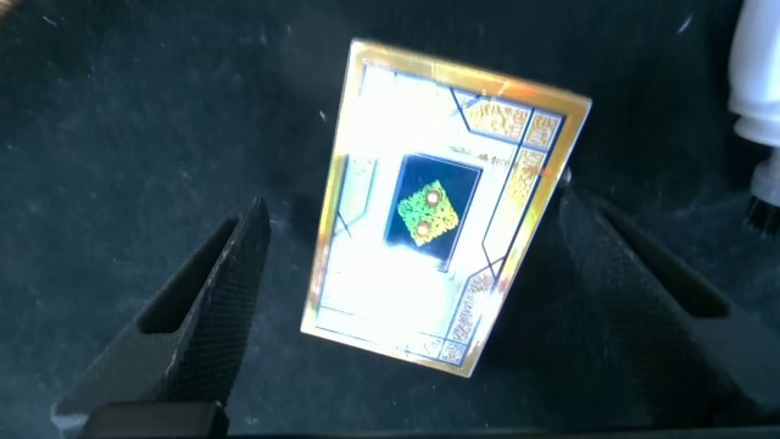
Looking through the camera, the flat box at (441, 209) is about 11.0 cm away.
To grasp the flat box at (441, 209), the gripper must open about 5.9 cm.
